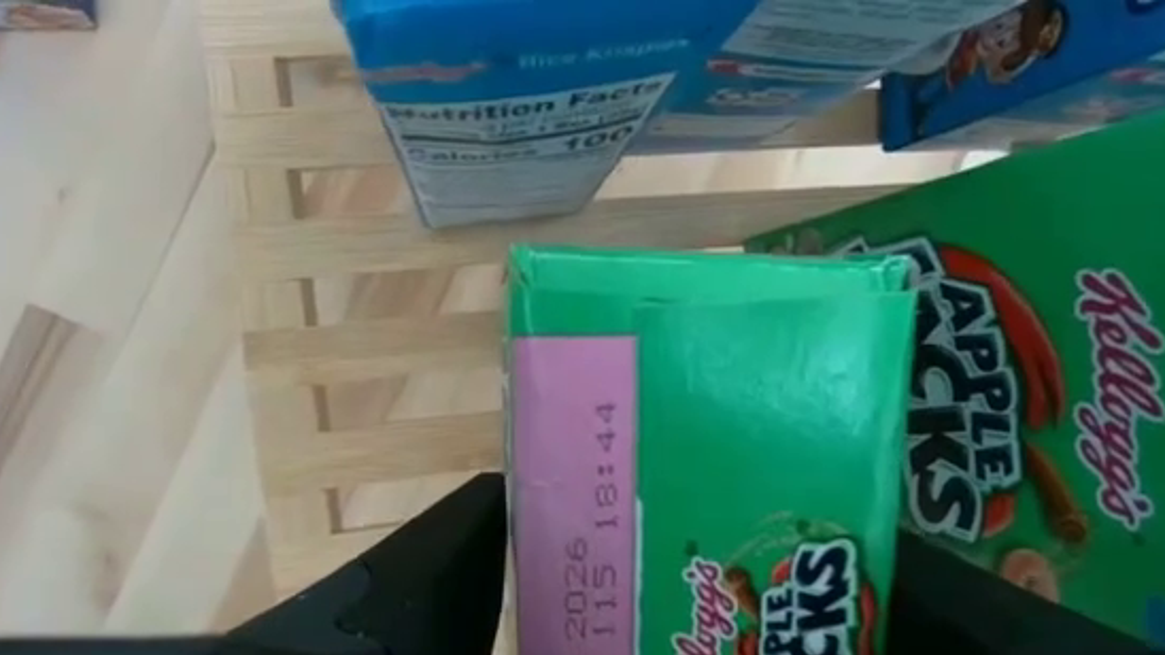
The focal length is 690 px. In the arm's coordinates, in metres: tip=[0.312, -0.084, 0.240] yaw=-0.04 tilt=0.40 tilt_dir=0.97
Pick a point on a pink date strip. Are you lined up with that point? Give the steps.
Pink date strip: at (575, 394)
Spot straight below the gripper: (638, 503)
Gap right in the image ≈ -0.019 m
Gap up in the image ≈ 0.018 m
Image right, in the arm's axes = (cos(yaw), sin(yaw)) = (cos(-0.04), sin(-0.04)) = (0.999, -0.040)
Image up, in the arm's axes = (-sin(yaw), cos(yaw)) = (0.040, 0.999)
Move = gap right · image right + gap up · image up = -0.019 · (0.999, -0.040) + 0.018 · (0.040, 0.999) = (-0.018, 0.019) m
New position = tip + move = (0.312, -0.084) + (-0.018, 0.019) = (0.294, -0.065) m
Distance to move = √((-0.018)² + 0.019²) = 0.026 m
Lined up (within 0.02 m)? 0.026 ≥ 0.02, so no
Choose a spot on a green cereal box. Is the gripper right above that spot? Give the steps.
Green cereal box: at (706, 368)
Spot straight below the gripper: (638, 503)
Gap right in the image ≈ -0.006 m (measured parallel to the ground, though from here the point appears right of the landing spot)
Gap up in the image ≈ 0.021 m
Image right, in the arm's axes = (cos(yaw), sin(yaw)) = (cos(-0.04), sin(-0.04)) = (0.999, -0.040)
Image up, in the arm's axes = (-sin(yaw), cos(yaw)) = (0.040, 0.999)
Move = gap right · image right + gap up · image up = -0.006 · (0.999, -0.040) + 0.021 · (0.040, 0.999) = (-0.005, 0.021) m
New position = tip + move = (0.312, -0.084) + (-0.005, 0.021) = (0.307, -0.063) m
Distance to move = √((-0.005)² + 0.021²) = 0.022 m
Lined up (within 0.02 m)? 0.022 ≥ 0.02, so no
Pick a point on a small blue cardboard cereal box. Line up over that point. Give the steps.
Small blue cardboard cereal box: at (1066, 64)
Spot straight below the gripper: (638, 503)
Gap right in the image ≈ 0.094 m
Gap up in the image ≈ 0.084 m
Image right, in the arm's axes = (cos(yaw), sin(yaw)) = (cos(-0.04), sin(-0.04)) = (0.999, -0.040)
Image up, in the arm's axes = (-sin(yaw), cos(yaw)) = (0.040, 0.999)
Move = gap right · image right + gap up · image up = 0.094 · (0.999, -0.040) + 0.084 · (0.040, 0.999) = (0.097, 0.080) m
New position = tip + move = (0.312, -0.084) + (0.097, 0.080) = (0.409, -0.004) m
Distance to move = √(0.097² + 0.080²) = 0.126 m
Already lined up (within 0.02 m)? 0.126 ≥ 0.02, so no
